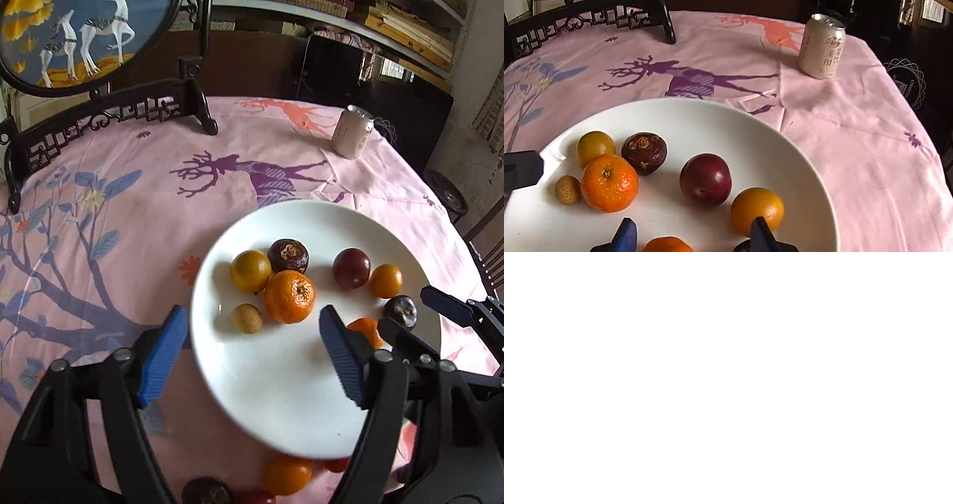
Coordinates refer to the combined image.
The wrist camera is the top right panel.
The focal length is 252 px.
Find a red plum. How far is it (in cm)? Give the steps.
Position in the image: (705, 180)
Opposite edges: (706, 153), (706, 207)
Size in pixels = 207 − 153 = 54 px
Physical size ≈ 3.9 cm
Distance from the camera = focal length × physical size ÷ size in pixels = 252 × 3.9 ÷ 54 = 18.2 cm
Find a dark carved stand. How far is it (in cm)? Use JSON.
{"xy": [576, 16], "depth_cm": 39.2}
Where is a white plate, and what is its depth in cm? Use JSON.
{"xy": [797, 156], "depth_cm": 19.3}
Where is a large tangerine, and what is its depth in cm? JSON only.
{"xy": [610, 183], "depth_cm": 17.3}
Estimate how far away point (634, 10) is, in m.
0.43
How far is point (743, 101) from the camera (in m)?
0.28
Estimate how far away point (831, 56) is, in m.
0.30
